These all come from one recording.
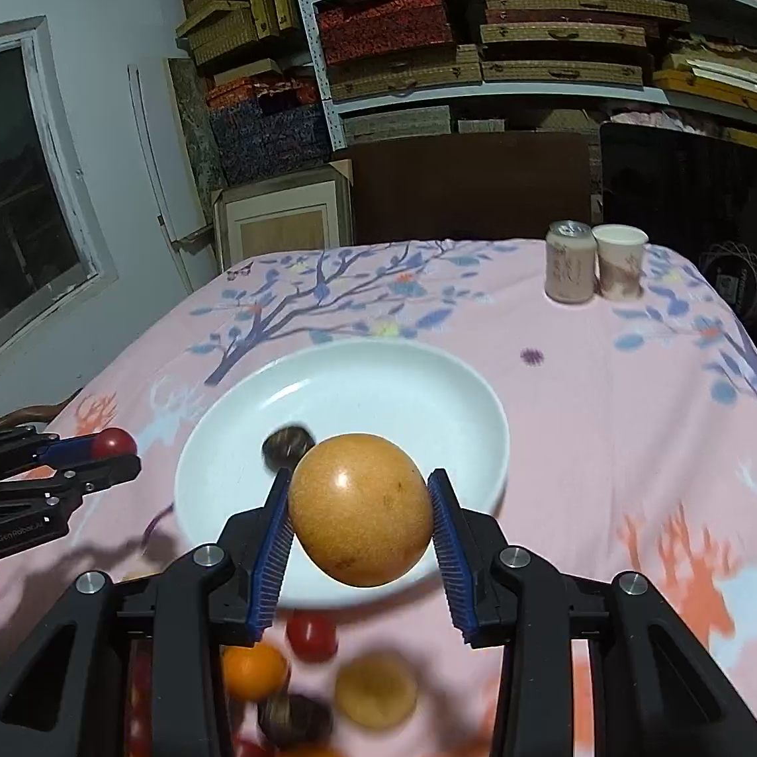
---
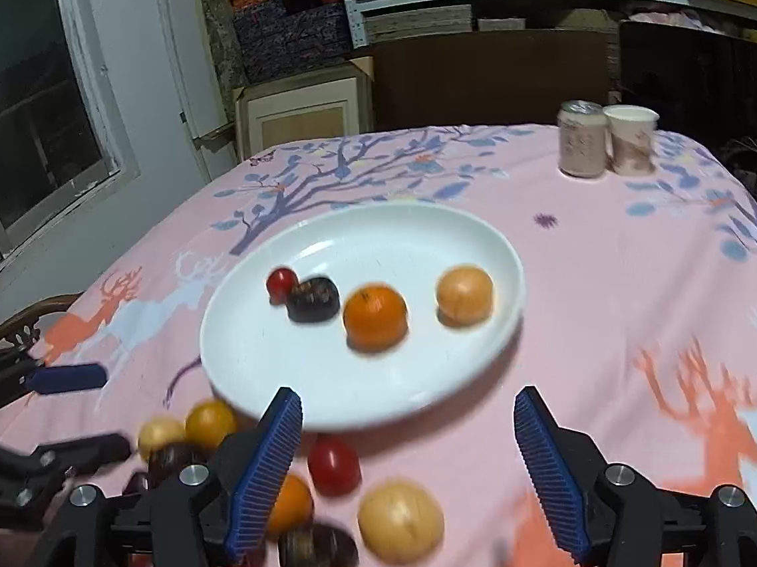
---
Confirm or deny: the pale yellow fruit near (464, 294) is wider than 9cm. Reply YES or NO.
NO
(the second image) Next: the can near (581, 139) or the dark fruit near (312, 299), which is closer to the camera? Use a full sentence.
In the depth comparison of the can near (581, 139) and the dark fruit near (312, 299), the closer one is the dark fruit.
